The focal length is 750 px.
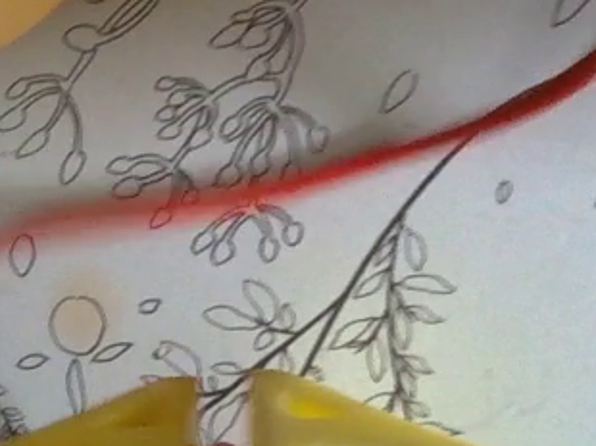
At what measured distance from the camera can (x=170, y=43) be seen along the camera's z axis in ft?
0.357

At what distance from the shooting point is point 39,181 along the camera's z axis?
112 mm

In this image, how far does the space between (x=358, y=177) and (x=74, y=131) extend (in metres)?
0.043

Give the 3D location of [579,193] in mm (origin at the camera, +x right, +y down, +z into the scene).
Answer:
(38, -4, 105)

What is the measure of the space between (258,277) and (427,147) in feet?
0.099

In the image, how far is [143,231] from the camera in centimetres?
11.1

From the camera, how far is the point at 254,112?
10.8 centimetres

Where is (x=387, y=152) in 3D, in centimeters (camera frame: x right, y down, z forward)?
(1.2, -1.0, 10.7)

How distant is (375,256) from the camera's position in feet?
0.355

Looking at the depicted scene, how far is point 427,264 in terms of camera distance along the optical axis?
0.353ft

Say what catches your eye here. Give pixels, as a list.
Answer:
- loose red cable (168, 208)

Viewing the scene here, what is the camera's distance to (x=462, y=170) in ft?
0.349

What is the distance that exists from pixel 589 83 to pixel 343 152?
1.34 inches

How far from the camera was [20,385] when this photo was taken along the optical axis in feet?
0.375

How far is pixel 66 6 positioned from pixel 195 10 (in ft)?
0.067
